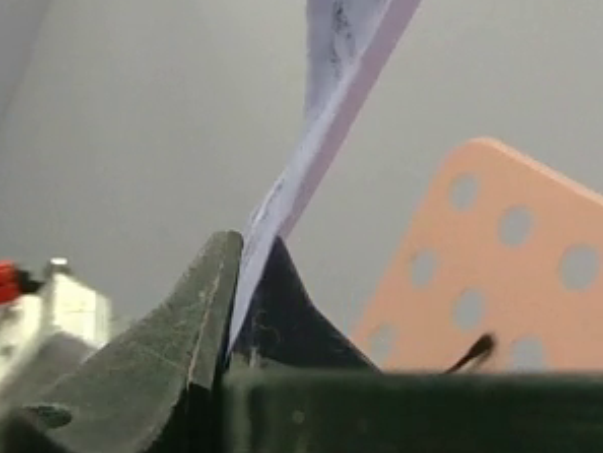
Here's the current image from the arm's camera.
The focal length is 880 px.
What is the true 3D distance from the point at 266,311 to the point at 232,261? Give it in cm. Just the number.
2.3

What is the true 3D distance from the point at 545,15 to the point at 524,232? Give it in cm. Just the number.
13.3

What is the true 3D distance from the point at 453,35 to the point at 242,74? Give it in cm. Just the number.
31.3

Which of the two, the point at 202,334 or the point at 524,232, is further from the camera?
point at 524,232

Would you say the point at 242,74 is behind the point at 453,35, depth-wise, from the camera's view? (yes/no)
yes

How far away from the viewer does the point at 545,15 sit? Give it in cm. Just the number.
46.3

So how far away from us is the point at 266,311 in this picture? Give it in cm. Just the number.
10.5

